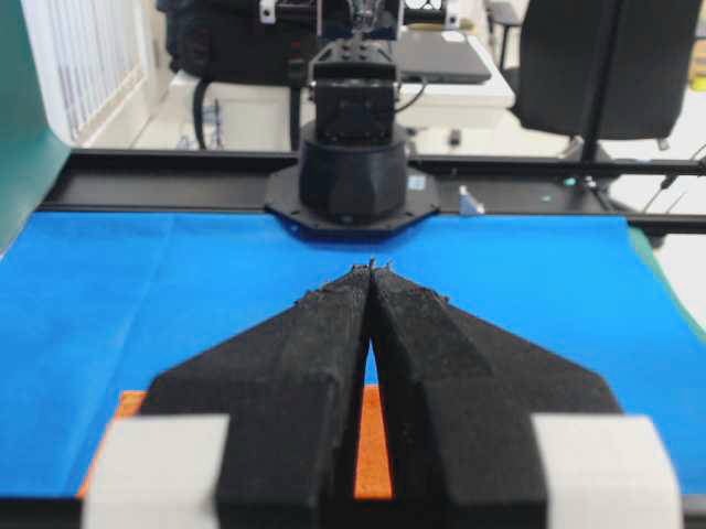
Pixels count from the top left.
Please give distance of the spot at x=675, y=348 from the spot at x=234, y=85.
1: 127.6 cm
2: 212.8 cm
1: 127.6 cm
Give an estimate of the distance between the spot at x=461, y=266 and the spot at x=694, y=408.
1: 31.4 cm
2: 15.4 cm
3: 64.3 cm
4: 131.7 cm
3: 64.3 cm
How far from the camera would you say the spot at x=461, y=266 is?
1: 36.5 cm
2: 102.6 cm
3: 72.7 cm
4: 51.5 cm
3: 72.7 cm
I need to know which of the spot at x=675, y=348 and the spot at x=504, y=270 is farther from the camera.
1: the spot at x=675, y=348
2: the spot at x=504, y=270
2: the spot at x=504, y=270
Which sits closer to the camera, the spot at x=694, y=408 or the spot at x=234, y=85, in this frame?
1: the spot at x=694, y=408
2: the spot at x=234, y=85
1: the spot at x=694, y=408
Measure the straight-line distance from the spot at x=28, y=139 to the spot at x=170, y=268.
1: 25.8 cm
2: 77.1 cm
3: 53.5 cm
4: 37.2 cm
1: 25.8 cm
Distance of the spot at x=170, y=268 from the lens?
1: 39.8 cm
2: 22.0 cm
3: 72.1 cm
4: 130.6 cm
3: 72.1 cm
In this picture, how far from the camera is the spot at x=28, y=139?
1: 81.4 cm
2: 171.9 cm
1: 81.4 cm
